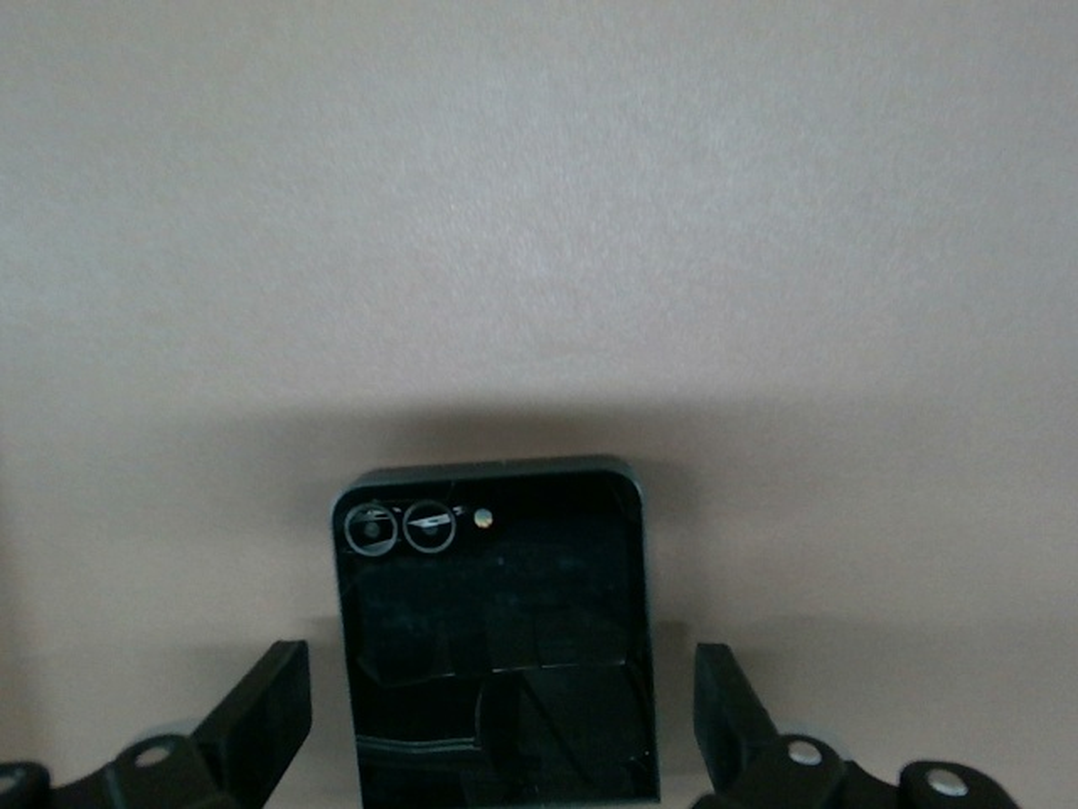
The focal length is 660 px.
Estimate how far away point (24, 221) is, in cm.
15.1
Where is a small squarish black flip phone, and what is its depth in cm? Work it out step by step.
Pixel: (496, 649)
Endpoints: (344, 646), (649, 628)
Size in the image = √((649 − 344)² + (646 − 628)²) = 306 px
Actual size ≈ 6.7 cm
Distance = focal length × actual size ÷ size in the image = 660 × 6.7 ÷ 306 = 14.5 cm
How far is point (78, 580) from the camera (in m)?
0.161
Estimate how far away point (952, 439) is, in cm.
15.5
